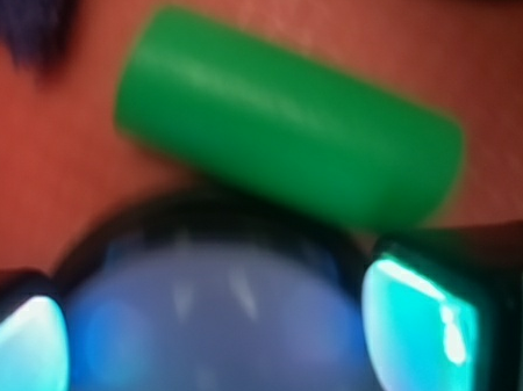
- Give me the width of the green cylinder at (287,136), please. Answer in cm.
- ~2.8 centimetres
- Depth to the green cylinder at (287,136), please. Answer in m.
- ~0.070 metres
